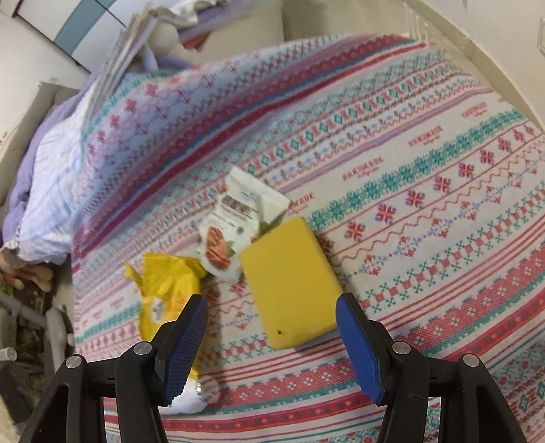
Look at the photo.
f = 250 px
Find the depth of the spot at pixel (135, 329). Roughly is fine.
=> 27 cm
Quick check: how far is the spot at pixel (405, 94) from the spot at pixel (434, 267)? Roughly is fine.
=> 18 cm
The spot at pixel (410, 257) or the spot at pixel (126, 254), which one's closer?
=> The spot at pixel (410, 257)
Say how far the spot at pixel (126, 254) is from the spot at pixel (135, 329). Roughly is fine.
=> 11 cm
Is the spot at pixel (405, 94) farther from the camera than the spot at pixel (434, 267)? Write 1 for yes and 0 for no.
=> 1
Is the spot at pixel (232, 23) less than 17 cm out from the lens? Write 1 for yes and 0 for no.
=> 0
